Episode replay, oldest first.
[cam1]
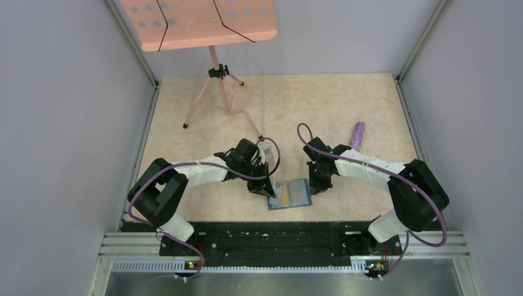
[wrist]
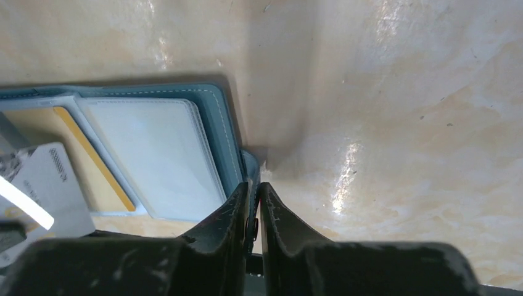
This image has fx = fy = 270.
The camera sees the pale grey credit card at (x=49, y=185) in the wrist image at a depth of 15.2 centimetres.
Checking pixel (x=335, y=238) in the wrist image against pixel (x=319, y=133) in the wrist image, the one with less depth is pixel (x=319, y=133) in the wrist image.
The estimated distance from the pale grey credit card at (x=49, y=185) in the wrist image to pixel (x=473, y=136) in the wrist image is 22.2 centimetres.
